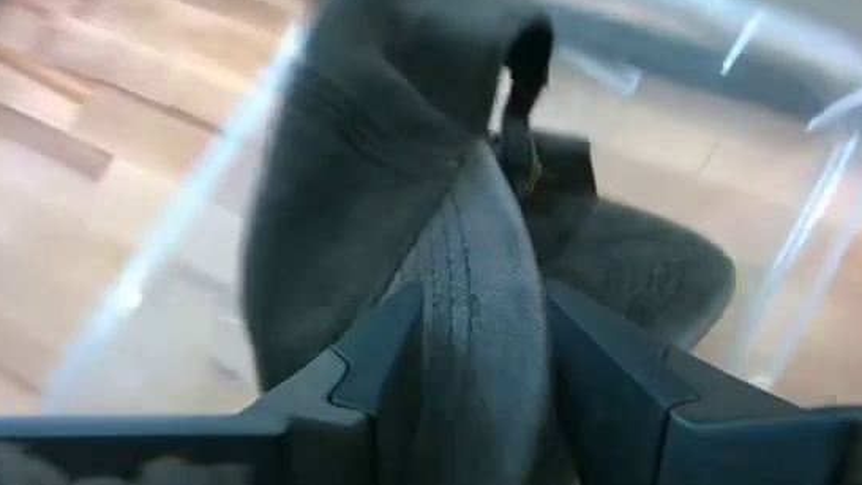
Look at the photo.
horizontal and vertical end effector correction for the dark grey hat at (382, 146): Left by 2.8 cm / up by 2.4 cm
the dark grey hat at (382, 146) distance along gripper axis: 5.3 cm
